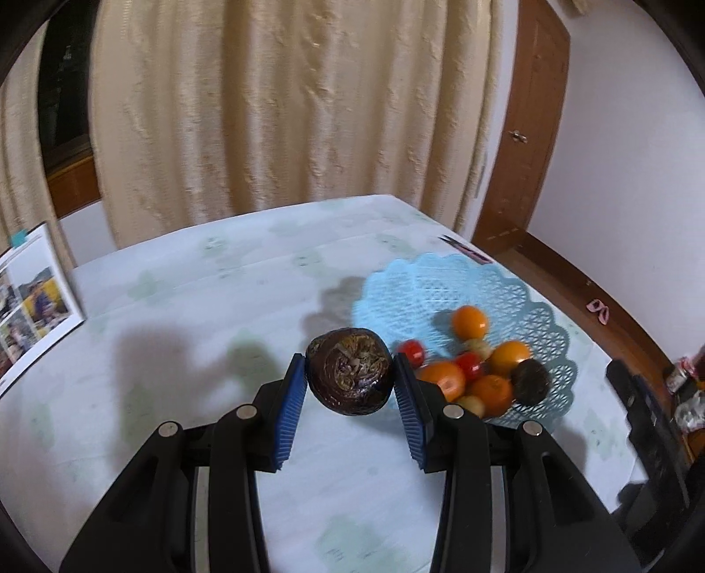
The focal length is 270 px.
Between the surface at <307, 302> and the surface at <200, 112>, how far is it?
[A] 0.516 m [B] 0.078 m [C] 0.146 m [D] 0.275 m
A
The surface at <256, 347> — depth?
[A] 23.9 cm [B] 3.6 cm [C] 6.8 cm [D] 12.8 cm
A
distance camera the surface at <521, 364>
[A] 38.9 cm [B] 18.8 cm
B
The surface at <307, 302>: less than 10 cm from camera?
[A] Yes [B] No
B
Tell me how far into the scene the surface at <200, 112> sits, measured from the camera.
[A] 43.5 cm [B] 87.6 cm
A
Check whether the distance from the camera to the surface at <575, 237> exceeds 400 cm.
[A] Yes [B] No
B
